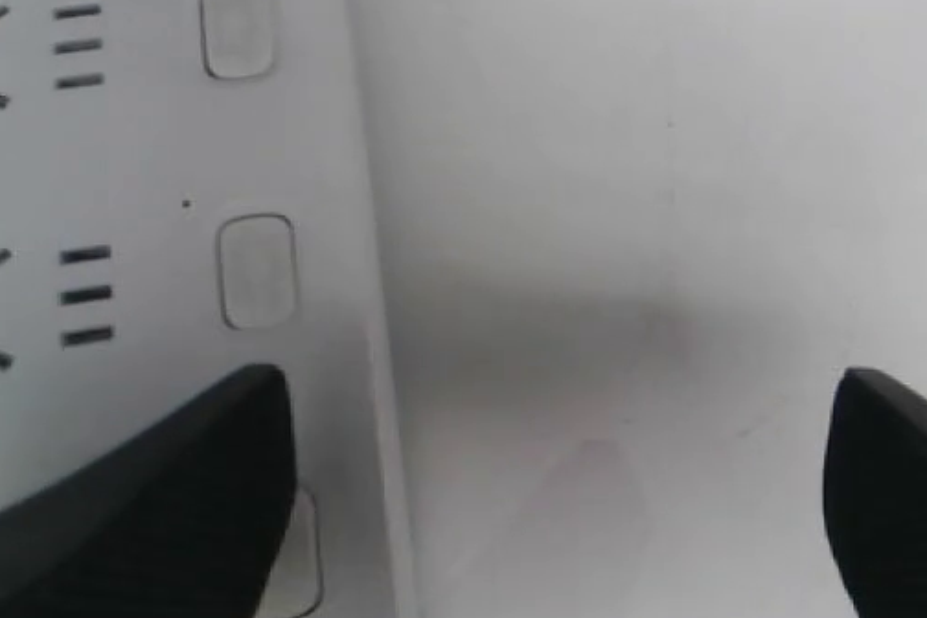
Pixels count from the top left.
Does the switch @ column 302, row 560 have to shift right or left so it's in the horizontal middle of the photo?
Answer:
right
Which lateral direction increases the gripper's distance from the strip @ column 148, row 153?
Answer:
right
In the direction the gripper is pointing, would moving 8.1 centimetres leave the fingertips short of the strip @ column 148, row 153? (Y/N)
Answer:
N.
